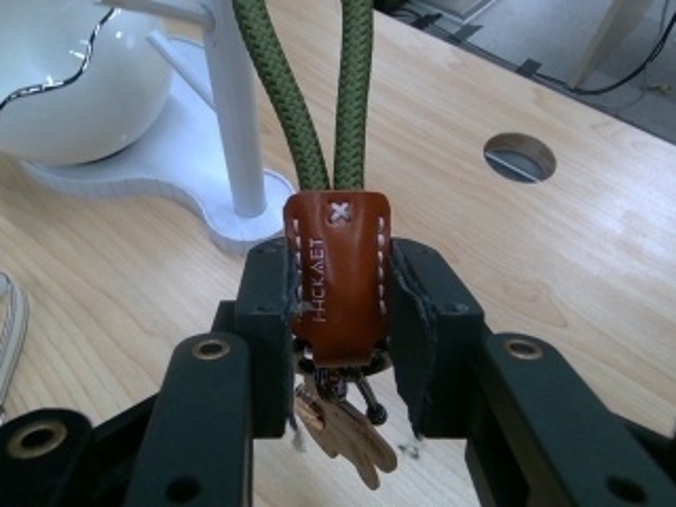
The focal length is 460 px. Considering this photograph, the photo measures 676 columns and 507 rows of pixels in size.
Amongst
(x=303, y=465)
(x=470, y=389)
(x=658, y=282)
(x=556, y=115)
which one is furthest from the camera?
(x=556, y=115)

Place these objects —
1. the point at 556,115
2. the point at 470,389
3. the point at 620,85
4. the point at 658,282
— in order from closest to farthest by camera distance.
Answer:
1. the point at 470,389
2. the point at 658,282
3. the point at 556,115
4. the point at 620,85

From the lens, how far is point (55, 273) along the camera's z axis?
0.260 meters

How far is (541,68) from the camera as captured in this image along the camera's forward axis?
148.3cm

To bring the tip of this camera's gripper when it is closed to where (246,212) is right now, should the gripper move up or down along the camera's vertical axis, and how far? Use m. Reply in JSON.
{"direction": "up", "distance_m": 0.031}

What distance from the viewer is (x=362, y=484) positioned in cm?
21.1

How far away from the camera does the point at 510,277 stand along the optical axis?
277mm

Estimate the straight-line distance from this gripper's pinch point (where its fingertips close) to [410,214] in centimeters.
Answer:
19.4

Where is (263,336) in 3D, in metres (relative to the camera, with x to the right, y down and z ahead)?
(-0.012, 0.014, 0.074)

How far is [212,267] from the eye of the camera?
26.9 cm

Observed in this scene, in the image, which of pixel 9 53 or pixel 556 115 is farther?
pixel 556 115

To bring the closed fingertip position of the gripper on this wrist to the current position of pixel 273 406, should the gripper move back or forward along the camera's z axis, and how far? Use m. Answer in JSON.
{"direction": "back", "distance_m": 0.037}

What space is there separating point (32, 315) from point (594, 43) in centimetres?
154.4

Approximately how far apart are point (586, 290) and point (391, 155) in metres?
0.148

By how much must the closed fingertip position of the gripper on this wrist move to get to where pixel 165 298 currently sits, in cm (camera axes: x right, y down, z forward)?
(-9.9, 2.0, 14.3)

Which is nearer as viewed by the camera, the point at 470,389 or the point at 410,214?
the point at 470,389

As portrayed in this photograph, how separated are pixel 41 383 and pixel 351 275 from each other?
0.702ft

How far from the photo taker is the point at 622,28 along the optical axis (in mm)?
1432

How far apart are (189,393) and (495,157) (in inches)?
12.57

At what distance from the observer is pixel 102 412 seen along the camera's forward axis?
8.61 inches

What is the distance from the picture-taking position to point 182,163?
0.295 metres

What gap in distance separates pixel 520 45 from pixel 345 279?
1.718m

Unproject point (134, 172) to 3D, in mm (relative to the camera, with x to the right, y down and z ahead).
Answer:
(-133, -53, 289)

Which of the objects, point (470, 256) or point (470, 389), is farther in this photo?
point (470, 256)

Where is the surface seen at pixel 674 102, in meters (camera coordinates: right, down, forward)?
(0.984, -0.444, 1.417)

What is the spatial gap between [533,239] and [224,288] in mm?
190

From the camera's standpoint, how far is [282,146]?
0.327 meters
